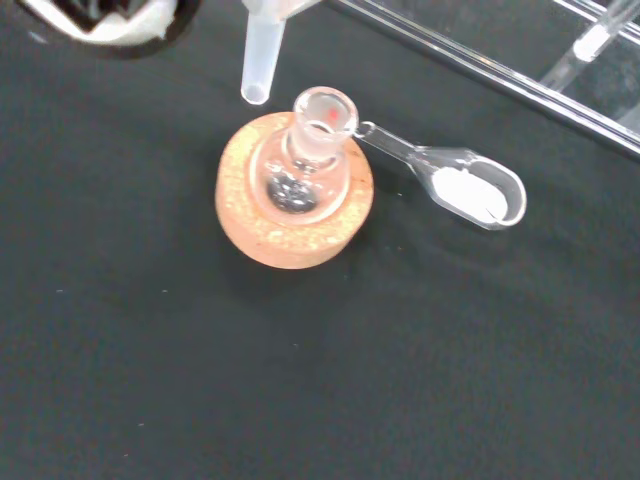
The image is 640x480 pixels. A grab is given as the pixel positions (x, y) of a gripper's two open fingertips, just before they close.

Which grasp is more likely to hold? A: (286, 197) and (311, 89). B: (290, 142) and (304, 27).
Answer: A

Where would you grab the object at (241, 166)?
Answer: [[244, 101], [389, 169]]

